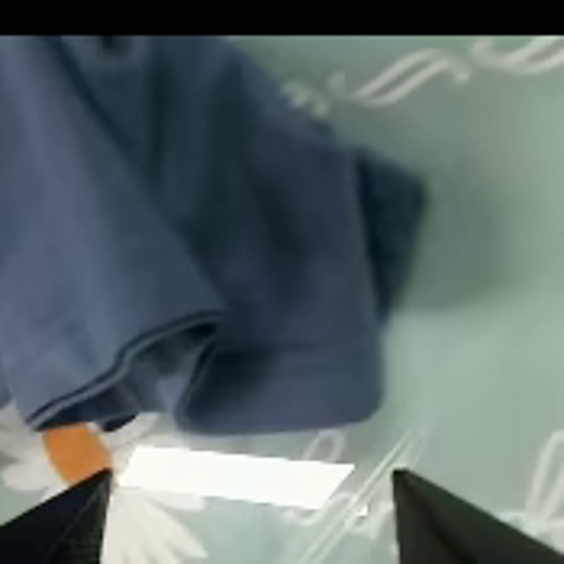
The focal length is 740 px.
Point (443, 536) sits 16 centimetres from the camera.
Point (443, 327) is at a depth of 19 centimetres.
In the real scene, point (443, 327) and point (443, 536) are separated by 6 centimetres, point to point.
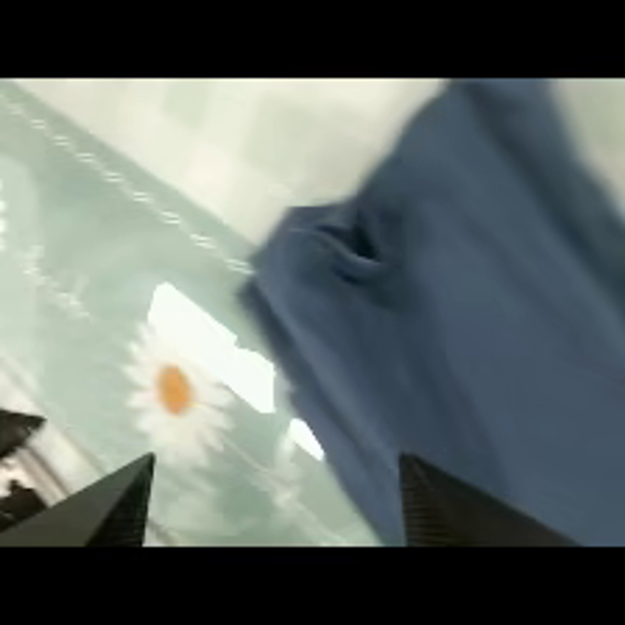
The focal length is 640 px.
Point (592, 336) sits 27 centimetres from the camera.
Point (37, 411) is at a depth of 65 centimetres.
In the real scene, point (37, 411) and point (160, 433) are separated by 20 centimetres, point to point.
